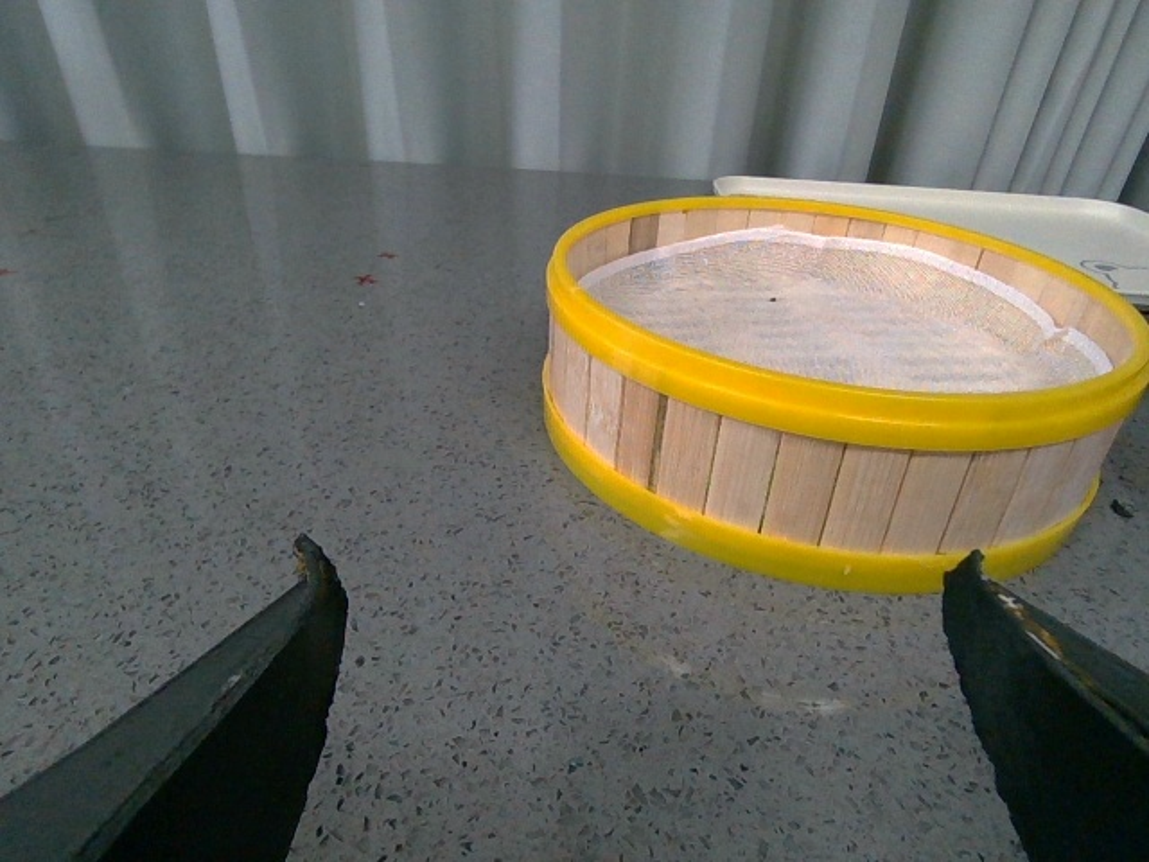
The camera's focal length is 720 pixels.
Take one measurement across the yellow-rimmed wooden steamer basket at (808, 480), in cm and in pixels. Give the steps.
Real size ≈ 17.9 cm
Edges: (550, 338), (1107, 449)
Size in pixels = √((1107 - 550)² + (449 - 338)²) = 568 px
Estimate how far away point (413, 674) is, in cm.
18.3
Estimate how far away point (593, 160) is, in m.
0.731
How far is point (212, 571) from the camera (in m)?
0.211
